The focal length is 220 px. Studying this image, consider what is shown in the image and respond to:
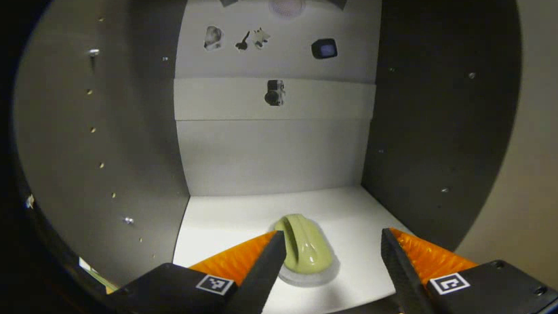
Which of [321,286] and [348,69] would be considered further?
[348,69]

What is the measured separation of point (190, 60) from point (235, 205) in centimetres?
29.5

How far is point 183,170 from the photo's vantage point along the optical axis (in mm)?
382

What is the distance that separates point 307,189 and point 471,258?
13.22 inches

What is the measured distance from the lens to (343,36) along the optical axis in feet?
1.023

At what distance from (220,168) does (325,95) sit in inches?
9.52

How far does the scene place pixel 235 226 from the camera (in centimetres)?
34.1

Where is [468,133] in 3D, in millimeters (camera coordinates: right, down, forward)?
(210, -23, 175)

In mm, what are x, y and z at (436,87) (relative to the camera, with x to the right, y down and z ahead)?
(203, -100, 214)

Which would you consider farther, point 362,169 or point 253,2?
point 362,169

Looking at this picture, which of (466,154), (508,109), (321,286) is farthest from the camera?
(321,286)

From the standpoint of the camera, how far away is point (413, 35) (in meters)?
0.232

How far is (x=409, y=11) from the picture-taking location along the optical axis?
22.1cm

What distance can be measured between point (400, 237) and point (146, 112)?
0.288m

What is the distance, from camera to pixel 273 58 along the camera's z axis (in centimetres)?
32.0

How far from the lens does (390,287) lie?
0.665 ft

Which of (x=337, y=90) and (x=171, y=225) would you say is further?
(x=337, y=90)

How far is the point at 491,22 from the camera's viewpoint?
0.097 m

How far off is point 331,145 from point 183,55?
0.325 metres

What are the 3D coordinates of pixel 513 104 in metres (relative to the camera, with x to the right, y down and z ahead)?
(0.213, -0.047, 0.106)

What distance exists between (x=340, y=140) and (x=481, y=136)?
0.266 meters

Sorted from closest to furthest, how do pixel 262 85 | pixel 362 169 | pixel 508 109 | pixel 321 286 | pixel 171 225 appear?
pixel 508 109, pixel 321 286, pixel 171 225, pixel 262 85, pixel 362 169

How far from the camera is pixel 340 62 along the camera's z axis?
33.4 centimetres
